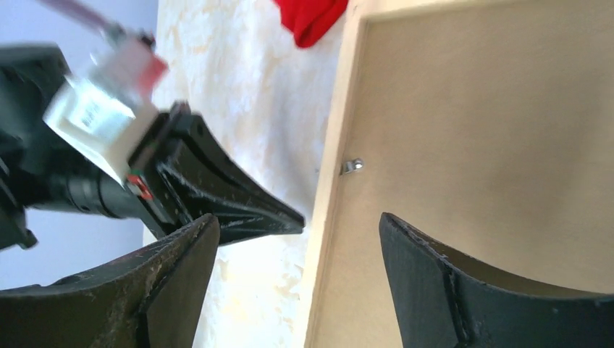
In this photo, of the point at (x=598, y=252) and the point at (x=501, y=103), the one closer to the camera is the point at (x=598, y=252).
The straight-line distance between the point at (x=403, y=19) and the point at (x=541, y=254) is 163 millimeters.
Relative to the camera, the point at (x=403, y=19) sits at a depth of 209 millimeters.
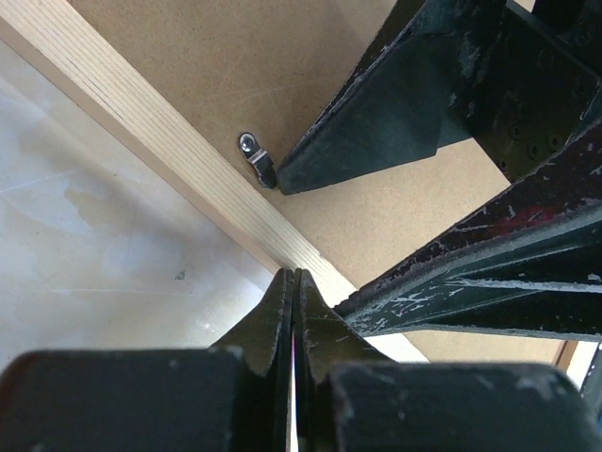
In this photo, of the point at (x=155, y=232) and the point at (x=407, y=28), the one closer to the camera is the point at (x=407, y=28).
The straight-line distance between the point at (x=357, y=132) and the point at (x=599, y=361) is 413 millimeters.
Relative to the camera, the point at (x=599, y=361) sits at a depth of 400 millimeters.
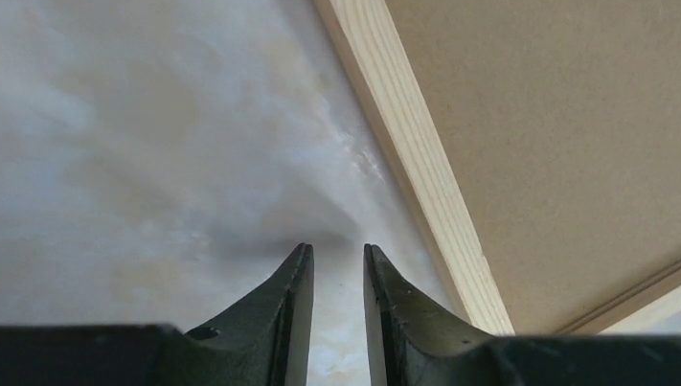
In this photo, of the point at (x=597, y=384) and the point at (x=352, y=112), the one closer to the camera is the point at (x=597, y=384).
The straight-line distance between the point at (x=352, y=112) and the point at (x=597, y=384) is 121 millimeters.
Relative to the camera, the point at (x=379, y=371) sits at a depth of 107 millimeters.
